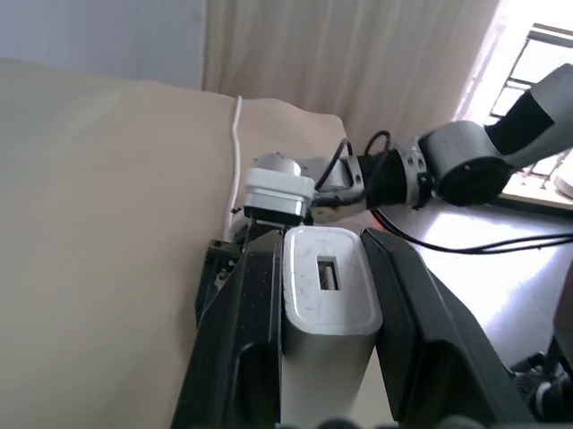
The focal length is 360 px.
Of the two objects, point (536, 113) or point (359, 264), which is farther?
point (536, 113)

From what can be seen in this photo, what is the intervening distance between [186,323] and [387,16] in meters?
1.36

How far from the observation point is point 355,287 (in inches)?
3.18

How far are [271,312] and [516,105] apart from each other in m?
0.35

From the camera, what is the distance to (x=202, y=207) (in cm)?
39.9

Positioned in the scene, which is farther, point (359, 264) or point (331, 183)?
point (331, 183)

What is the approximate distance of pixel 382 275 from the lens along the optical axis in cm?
7.7

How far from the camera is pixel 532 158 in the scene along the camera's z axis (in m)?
0.31

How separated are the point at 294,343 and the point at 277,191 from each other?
18.6cm

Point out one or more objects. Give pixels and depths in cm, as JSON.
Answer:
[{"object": "white charger", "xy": [327, 291], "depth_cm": 7.9}]

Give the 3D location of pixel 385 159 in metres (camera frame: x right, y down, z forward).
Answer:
(0.097, -0.053, 0.345)

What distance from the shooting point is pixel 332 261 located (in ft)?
0.29

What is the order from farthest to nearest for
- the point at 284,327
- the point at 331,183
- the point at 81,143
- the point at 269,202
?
the point at 81,143 > the point at 331,183 > the point at 269,202 > the point at 284,327

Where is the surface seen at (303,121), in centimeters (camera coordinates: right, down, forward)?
(3.2, -17.6, 67.6)

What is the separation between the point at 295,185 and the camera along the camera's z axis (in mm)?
255

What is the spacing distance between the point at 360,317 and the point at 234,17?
1.40 m

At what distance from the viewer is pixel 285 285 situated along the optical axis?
8.0cm

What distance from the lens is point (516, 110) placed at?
0.32 meters
